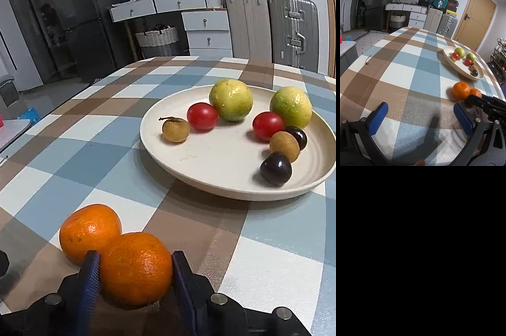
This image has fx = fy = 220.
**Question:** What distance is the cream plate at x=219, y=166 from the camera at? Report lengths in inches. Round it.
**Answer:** 8 in.

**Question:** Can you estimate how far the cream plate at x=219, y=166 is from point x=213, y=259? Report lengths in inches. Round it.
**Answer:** 3 in.

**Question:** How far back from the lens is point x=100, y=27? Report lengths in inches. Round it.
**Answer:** 66 in.

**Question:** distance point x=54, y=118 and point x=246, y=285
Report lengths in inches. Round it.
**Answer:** 15 in.

